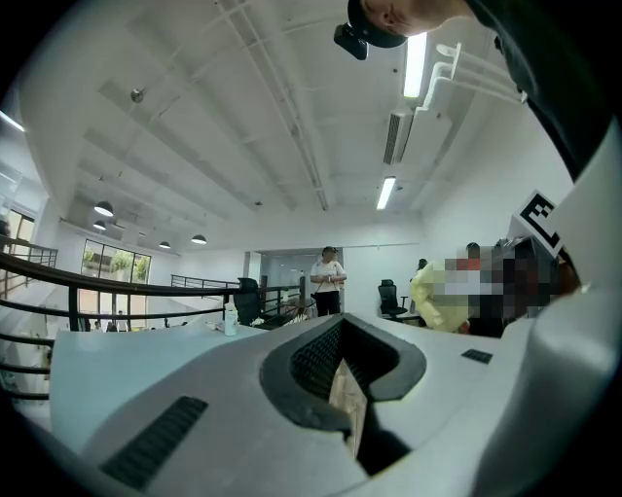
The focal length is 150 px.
Input: So how far is the surface at (x=245, y=122) from the surface at (x=382, y=159)?
Output: 9.0 feet
Input: How far off is the surface at (x=395, y=120) from whoever took this picture?
Output: 4.1 feet
Input: Work out whether the surface at (x=201, y=237) or the surface at (x=249, y=262) is the more distant one.
Output: the surface at (x=249, y=262)
Input: Depth check: is the surface at (x=178, y=224) in front of the surface at (x=382, y=159) from the camera's point of view?
Output: no
Input: Could you estimate how far the surface at (x=245, y=122) is from the camera?
Output: 6.4 feet
Input: I'd like to know the distance between the surface at (x=249, y=262) and the surface at (x=252, y=212).
Output: 6.4 feet
